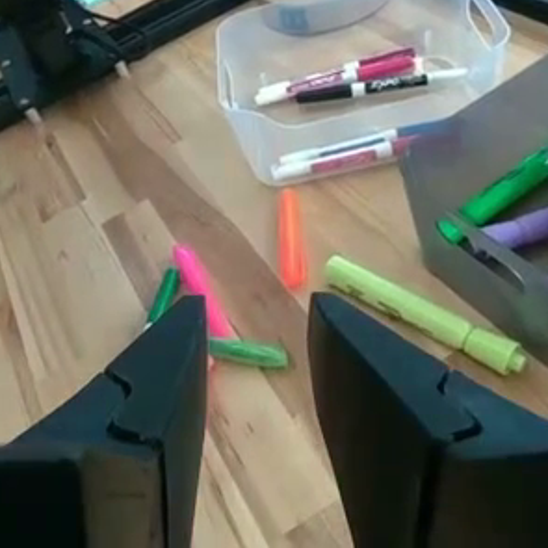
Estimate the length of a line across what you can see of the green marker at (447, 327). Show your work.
Physical size ≈ 12.0 cm
Edges: (327, 267), (523, 365)
Size in pixels = sqrt((523 - 327)^2 + (365 - 267)^2) = 219 px
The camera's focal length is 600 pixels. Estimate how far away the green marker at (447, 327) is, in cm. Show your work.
Depth = focal length * physical size / size in pixels = 600 * 12.0 / 219 = 32.9 cm
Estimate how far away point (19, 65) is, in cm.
65.4
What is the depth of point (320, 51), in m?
0.57
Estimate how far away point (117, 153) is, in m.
0.56
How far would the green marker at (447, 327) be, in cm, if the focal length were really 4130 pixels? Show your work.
Depth = focal length * physical size / size in pixels = 4130 * 12.0 / 219 = 226.3 cm
